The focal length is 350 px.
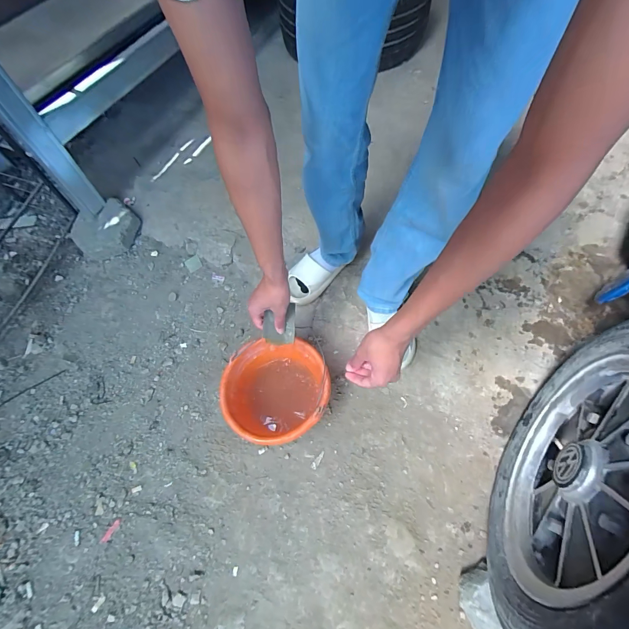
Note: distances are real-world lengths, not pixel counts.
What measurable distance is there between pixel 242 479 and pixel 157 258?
2.387ft

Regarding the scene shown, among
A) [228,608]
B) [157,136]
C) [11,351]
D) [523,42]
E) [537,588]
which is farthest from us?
[157,136]

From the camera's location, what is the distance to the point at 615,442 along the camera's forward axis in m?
0.53

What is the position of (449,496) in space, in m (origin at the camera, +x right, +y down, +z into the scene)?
(0.311, 0.420, 0.796)

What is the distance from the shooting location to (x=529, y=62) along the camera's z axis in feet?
1.31

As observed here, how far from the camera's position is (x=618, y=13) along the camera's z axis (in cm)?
18.0

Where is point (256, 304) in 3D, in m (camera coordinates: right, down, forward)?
(-0.110, -0.017, 0.656)

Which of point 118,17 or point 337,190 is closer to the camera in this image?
point 337,190

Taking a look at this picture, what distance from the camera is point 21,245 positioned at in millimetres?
1118

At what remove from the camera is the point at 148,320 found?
1.04 meters

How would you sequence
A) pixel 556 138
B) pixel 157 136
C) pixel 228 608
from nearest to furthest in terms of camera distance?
1. pixel 556 138
2. pixel 228 608
3. pixel 157 136

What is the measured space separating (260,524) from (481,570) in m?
0.47

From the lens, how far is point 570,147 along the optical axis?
23.9 cm

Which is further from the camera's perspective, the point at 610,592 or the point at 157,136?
the point at 157,136

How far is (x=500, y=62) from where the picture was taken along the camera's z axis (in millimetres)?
398

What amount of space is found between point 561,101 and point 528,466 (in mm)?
743

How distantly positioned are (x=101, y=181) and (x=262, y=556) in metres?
1.22

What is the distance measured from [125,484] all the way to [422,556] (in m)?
0.71

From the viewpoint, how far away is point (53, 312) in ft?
3.45

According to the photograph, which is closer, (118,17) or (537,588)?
(537,588)

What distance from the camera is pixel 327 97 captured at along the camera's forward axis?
50.3 centimetres

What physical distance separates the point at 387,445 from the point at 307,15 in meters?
0.83

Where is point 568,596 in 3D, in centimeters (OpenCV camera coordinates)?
(33.7, 37.5, 45.8)
